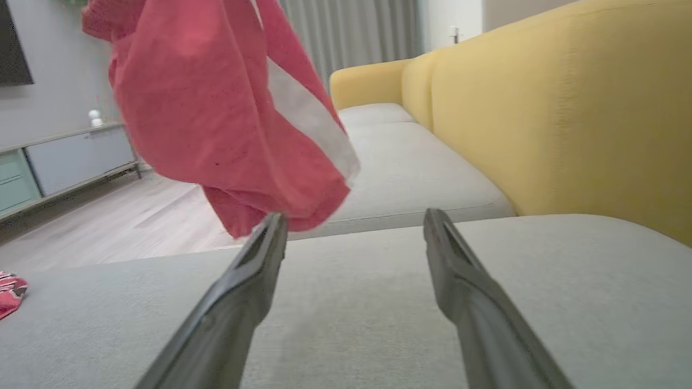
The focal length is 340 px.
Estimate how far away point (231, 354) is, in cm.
6.8
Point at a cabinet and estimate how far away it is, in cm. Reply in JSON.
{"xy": [76, 157], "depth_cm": 226.8}
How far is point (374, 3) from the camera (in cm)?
338.2
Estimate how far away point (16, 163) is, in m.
1.868
